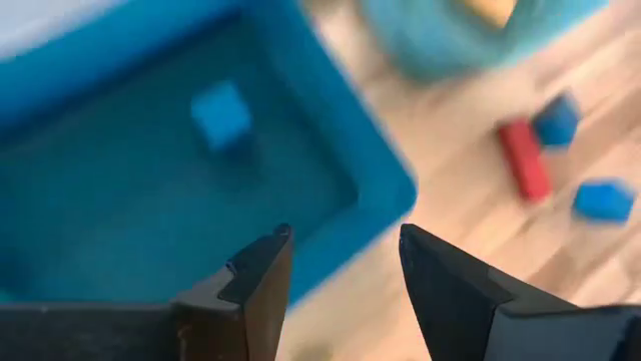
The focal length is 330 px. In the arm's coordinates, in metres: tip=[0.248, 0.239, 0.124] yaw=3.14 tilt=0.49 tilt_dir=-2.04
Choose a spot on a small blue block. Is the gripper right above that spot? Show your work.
Small blue block: pixel (604, 201)
Where the gripper would land: (294, 223)
Error right in the picture: about 0.275 m
Error up in the picture: about 0.017 m
Picture right, in the arm's axes = (cos(yaw), sin(yaw)) = (cos(3.14), sin(3.14)) = (-1.000, 0.002)
Picture up, in the arm's axes = (-sin(yaw), cos(yaw)) = (-0.002, -1.000)
Move = error right * picture right + error up * picture up = 0.275 * (-1.000, 0.002) + 0.017 * (-0.002, -1.000) = (-0.275, -0.016) m
New position = tip + move = (0.248, 0.239) + (-0.275, -0.016) = (-0.027, 0.223) m
Distance to move = sqrt((-0.275)^2 + (-0.016)^2) = 0.275 m
Lined up (within 0.02 m)? 0.275 >= 0.02, so no
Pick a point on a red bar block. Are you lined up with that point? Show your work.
Red bar block: pixel (522, 149)
Where the gripper would land: (294, 223)
Error right in the picture: about 0.198 m
Error up in the picture: about 0.062 m
Picture right, in the arm's axes = (cos(yaw), sin(yaw)) = (cos(3.14), sin(3.14)) = (-1.000, 0.002)
Picture up, in the arm's axes = (-sin(yaw), cos(yaw)) = (-0.002, -1.000)
Move = error right * picture right + error up * picture up = 0.198 * (-1.000, 0.002) + 0.062 * (-0.002, -1.000) = (-0.198, -0.062) m
New position = tip + move = (0.248, 0.239) + (-0.198, -0.062) = (0.050, 0.177) m
Distance to move = sqrt((-0.198)^2 + (-0.062)^2) = 0.207 m
Lined up (within 0.02 m)? 0.207 >= 0.02, so no
